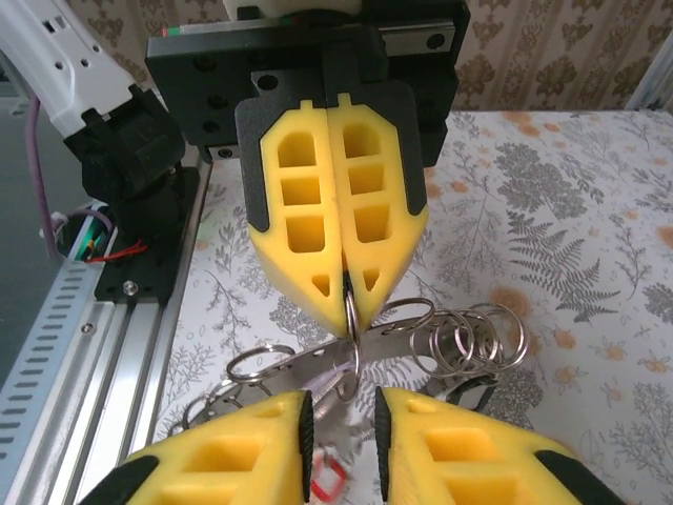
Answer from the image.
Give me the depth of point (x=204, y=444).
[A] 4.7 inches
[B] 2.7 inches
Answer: [B]
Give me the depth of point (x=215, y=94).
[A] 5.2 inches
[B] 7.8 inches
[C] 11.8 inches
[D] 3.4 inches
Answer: [A]
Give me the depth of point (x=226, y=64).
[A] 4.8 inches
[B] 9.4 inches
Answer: [A]
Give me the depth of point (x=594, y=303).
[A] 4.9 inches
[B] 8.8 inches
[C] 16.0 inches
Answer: [C]
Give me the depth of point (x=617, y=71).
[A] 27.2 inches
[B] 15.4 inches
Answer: [A]
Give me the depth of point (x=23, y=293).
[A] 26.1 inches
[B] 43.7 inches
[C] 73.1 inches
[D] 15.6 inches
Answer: [D]
